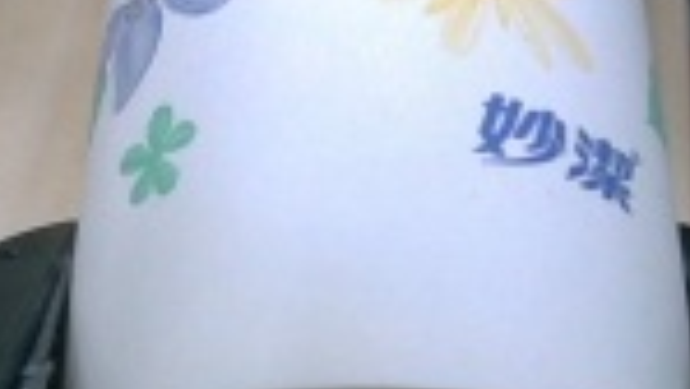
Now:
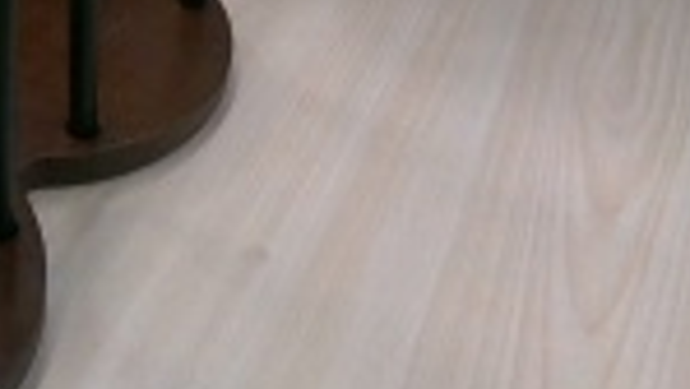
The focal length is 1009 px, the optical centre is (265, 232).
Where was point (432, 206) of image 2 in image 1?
hidden
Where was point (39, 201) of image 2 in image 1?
out of view
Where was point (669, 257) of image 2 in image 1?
hidden
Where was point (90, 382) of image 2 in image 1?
out of view
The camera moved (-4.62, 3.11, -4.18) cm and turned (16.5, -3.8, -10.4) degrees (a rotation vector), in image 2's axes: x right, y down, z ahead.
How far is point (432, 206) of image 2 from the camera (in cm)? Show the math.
Match in image 1: hidden, so can't triangulate
Estimated depth ≈ 26.1 cm
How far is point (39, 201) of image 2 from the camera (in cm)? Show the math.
Match in image 1: out of view, so can't triangulate
Estimated depth ≈ 23.9 cm
